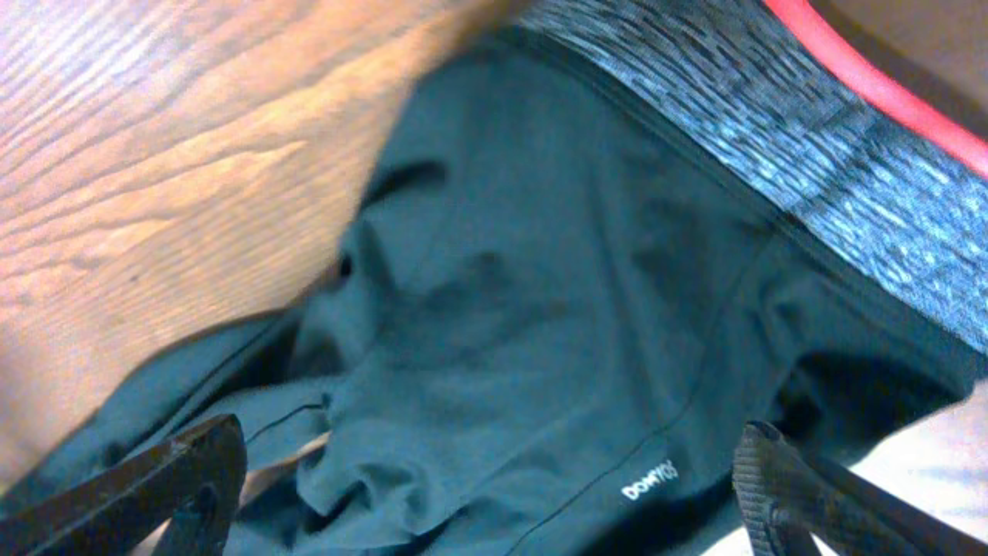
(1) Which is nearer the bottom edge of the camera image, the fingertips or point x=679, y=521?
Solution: Point x=679, y=521
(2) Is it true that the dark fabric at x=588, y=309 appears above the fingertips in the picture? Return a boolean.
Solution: True
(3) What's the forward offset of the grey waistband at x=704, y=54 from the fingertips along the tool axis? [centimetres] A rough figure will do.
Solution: About 11 centimetres
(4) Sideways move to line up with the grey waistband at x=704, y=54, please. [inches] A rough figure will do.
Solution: Right by 3 inches
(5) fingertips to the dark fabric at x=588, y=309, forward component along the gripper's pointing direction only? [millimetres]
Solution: About 115 millimetres
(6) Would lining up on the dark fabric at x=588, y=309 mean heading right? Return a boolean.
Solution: True
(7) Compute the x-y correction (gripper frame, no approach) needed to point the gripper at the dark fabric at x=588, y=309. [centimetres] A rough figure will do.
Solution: Right by 4 centimetres, then down by 3 centimetres
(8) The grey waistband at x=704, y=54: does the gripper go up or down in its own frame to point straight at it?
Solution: Up
